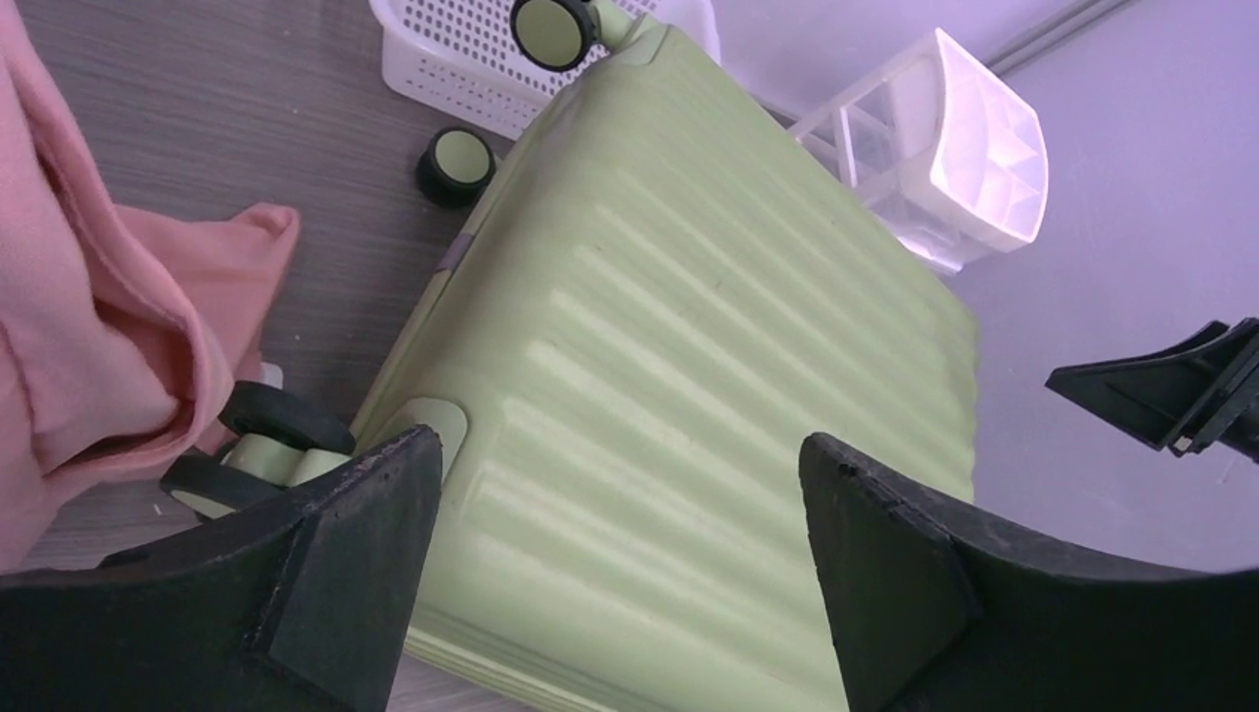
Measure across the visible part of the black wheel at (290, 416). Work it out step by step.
Physical span ~ 1.9 cm
Opposite edges: (284, 444), (295, 396)
Span in the image = sqrt((295 - 284)**2 + (444 - 396)**2) = 49 px
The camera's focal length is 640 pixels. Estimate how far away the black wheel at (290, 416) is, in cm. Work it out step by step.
Distance = focal length * physical span / span in the image = 640 * 1.9 / 49 = 24.8 cm
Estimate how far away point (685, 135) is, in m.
0.388
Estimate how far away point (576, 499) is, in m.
0.280
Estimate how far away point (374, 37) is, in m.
0.562
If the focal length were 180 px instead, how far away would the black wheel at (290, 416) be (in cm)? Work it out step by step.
Distance = focal length * physical span / span in the image = 180 * 1.9 / 49 = 7.0 cm
